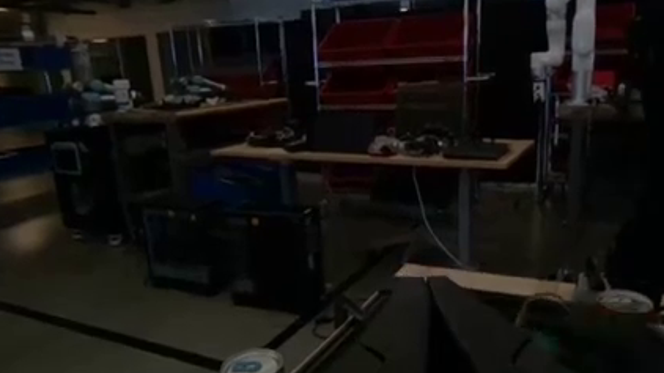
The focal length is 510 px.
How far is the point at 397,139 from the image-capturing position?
275.2 centimetres

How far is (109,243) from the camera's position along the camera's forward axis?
3999 mm

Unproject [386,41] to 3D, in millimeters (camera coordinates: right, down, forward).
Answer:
(402, -1044, 3724)

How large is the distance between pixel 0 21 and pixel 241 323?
4193 mm

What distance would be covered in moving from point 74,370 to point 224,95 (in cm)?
241.9

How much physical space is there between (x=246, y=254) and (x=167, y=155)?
119.0cm

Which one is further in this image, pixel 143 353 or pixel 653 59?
pixel 143 353

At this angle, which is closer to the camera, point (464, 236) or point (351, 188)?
point (464, 236)

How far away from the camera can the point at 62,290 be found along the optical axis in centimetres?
315.8

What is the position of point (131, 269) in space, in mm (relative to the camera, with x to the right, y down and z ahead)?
(-1309, 553, 3431)

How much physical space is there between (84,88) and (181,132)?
32.61 inches

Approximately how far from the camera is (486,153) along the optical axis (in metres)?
2.484

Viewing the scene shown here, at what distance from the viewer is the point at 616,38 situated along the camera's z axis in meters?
3.507

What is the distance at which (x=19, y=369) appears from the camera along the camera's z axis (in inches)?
92.05

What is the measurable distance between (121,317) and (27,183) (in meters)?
2.504

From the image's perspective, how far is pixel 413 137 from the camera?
2.785 meters

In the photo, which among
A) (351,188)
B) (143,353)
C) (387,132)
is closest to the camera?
(143,353)

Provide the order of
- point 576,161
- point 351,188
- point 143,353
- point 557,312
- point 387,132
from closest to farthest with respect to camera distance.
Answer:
point 557,312 < point 143,353 < point 576,161 < point 387,132 < point 351,188

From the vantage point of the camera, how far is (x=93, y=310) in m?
2.860

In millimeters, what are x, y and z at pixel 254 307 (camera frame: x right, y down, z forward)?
(-414, 657, 2764)

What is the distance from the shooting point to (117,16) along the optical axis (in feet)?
17.440

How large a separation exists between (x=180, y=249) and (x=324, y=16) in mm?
2184

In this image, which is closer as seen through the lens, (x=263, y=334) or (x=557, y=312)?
(x=557, y=312)
